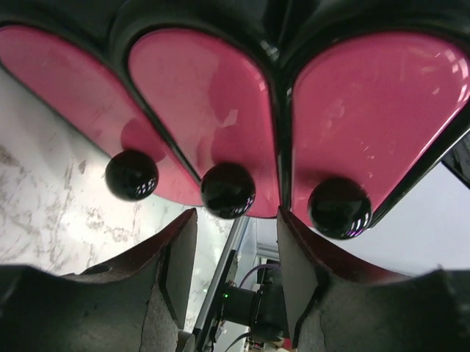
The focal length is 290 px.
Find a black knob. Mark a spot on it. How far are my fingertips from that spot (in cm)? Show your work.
Where the fingertips would meet: pixel (236, 213), depth ~ 14.9 cm
Black knob: pixel (228, 185), depth ~ 14.6 cm
Forward = object depth - fingertip depth = 14.6 - 14.9 = -0.3 cm
Right of the fingertips ~ -0.4 cm
Down from the fingertips ~ -1.5 cm
Total distance = sqrt(forward**2 + right**2 + down**2) = sqrt((-0.3)**2 + (-0.4)**2 + (-1.5)**2) = 1.6 cm
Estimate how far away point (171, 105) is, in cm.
11.7
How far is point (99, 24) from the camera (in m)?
0.09
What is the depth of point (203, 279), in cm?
44.5
